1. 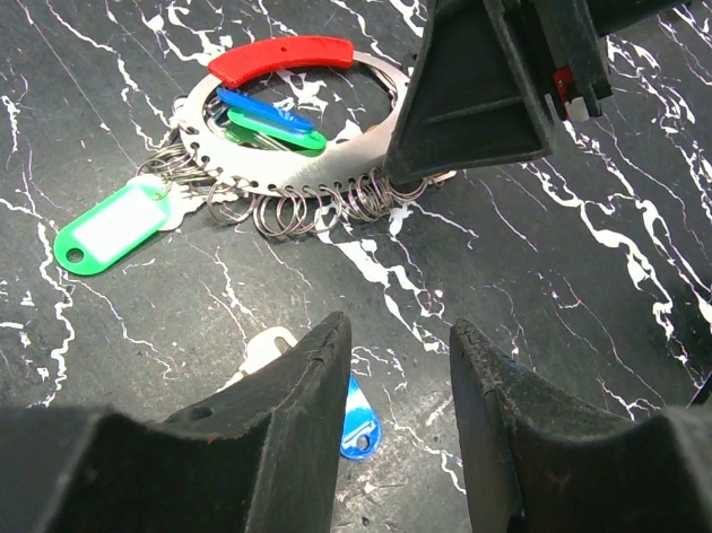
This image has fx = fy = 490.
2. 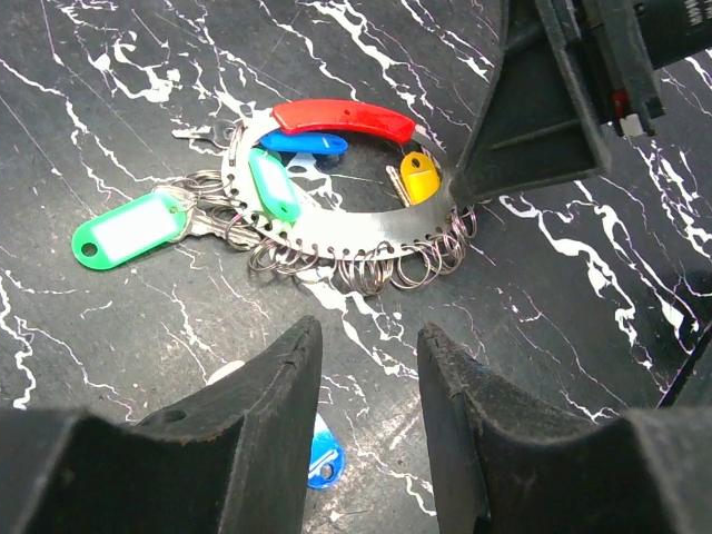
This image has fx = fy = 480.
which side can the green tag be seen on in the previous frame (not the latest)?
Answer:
Left.
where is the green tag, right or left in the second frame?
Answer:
Left.
